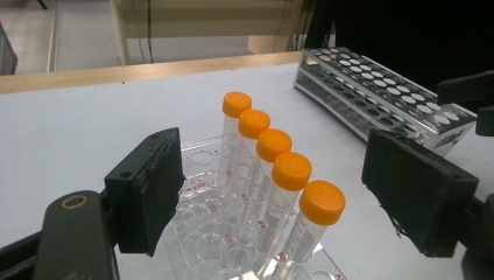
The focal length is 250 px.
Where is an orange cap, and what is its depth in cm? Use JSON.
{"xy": [322, 202], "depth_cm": 12.0}
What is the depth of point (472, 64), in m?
0.922
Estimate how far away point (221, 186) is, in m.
0.184
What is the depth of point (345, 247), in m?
0.237
